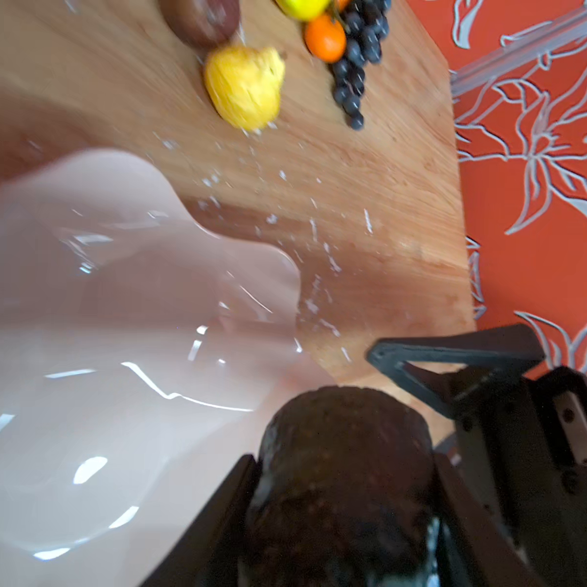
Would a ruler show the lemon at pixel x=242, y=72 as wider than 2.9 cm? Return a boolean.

true

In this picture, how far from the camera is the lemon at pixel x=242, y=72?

about 23 cm

